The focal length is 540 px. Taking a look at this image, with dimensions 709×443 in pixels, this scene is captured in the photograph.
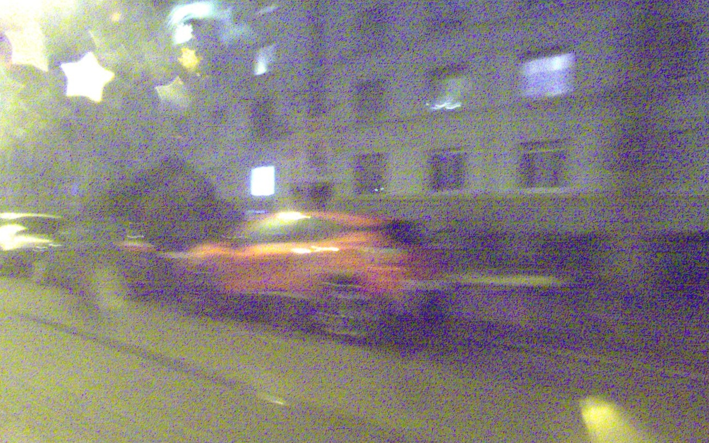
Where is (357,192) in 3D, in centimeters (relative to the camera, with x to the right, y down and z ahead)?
(10, -119, 2294)

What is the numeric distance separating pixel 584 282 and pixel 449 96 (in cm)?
1620

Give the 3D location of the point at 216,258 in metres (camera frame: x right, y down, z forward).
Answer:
(-2.03, 0.52, 7.89)

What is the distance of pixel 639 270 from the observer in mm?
8808

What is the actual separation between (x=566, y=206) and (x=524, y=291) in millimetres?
7985

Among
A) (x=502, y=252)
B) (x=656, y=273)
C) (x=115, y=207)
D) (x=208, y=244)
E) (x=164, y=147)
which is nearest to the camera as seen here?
(x=208, y=244)

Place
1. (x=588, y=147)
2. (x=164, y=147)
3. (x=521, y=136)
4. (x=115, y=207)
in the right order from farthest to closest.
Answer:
1. (x=164, y=147)
2. (x=115, y=207)
3. (x=521, y=136)
4. (x=588, y=147)

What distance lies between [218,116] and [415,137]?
1288 cm

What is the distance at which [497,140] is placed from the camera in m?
18.9

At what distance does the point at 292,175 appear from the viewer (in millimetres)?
25385

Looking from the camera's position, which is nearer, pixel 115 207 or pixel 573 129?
pixel 573 129

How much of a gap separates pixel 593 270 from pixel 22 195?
49249 millimetres

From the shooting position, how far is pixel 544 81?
59.4 feet

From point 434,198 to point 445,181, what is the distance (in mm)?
819

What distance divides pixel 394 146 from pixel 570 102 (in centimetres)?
684

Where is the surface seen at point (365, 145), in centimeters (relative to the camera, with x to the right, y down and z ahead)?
(46, -309, 2246)

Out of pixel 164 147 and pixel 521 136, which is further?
pixel 164 147

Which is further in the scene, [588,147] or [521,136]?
[521,136]

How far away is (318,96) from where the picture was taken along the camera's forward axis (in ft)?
81.8

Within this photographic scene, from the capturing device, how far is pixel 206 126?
96.6 feet

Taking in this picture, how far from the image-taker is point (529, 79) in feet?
60.9

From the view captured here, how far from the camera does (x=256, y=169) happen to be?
27.5 m

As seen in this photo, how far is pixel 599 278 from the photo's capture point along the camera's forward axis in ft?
30.4
